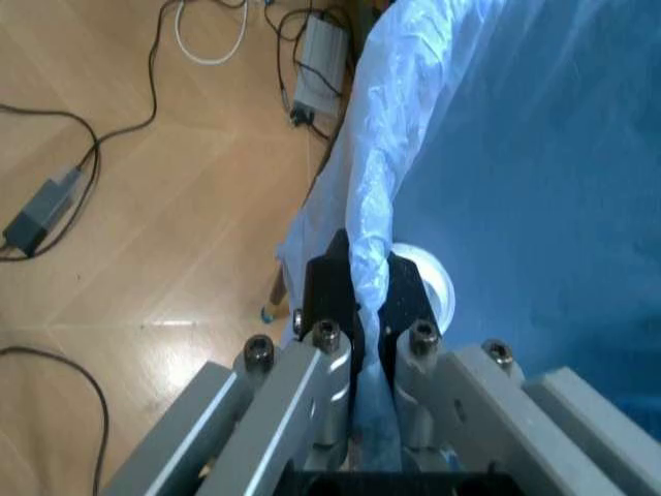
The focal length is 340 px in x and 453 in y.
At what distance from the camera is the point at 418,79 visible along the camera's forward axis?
0.382ft

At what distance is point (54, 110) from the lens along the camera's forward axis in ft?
2.707

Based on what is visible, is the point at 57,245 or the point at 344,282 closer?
the point at 344,282

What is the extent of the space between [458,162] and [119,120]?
0.934m

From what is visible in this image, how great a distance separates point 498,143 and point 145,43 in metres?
1.041

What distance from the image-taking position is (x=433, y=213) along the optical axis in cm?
21.9

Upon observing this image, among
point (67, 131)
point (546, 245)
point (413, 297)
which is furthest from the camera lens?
point (67, 131)

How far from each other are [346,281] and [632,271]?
0.614 feet

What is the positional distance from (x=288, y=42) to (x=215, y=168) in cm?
41.2

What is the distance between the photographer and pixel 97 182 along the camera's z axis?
809 millimetres

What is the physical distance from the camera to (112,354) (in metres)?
0.726

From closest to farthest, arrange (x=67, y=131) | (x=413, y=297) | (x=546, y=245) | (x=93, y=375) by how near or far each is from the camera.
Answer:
(x=413, y=297) → (x=546, y=245) → (x=93, y=375) → (x=67, y=131)

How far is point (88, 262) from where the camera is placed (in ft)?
2.491

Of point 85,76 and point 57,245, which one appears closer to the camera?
point 57,245

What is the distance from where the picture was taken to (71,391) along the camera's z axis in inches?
27.18

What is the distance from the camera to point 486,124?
184mm

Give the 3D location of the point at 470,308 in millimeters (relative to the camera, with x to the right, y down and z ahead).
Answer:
(101, 33, 241)

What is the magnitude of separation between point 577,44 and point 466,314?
140 mm

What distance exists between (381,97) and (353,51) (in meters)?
1.111

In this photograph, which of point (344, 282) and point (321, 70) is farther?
point (321, 70)

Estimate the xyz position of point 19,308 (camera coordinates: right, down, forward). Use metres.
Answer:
(-0.663, 0.099, 0.702)

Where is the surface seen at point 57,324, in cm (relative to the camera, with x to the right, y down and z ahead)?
(-59.0, 12.7, 71.3)

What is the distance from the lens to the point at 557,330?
21.8 cm
